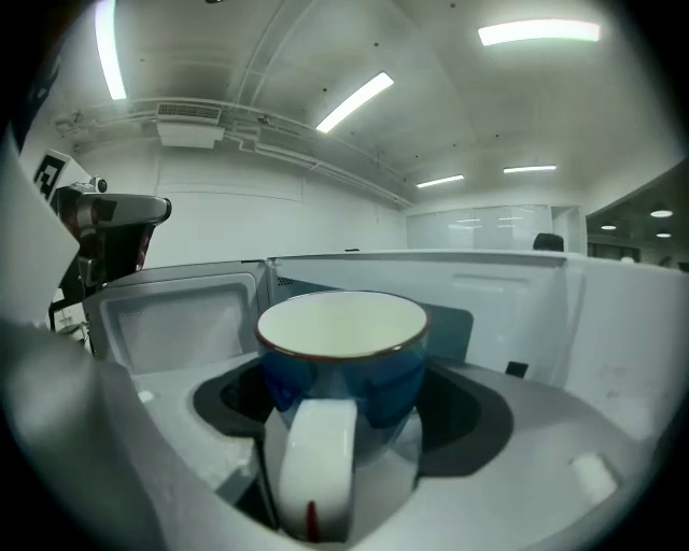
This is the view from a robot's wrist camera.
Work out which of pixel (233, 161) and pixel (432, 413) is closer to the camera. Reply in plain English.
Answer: The nearer one is pixel (432, 413).
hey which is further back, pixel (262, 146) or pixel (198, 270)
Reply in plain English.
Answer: Pixel (262, 146) lies farther out.
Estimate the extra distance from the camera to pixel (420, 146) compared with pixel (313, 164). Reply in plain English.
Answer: That's about 1.8 feet.
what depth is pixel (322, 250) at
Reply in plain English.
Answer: Its depth is about 12.3 feet.
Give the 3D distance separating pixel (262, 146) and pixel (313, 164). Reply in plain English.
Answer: Approximately 3.4 feet.
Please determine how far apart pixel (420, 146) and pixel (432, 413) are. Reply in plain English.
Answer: approx 16.7 feet
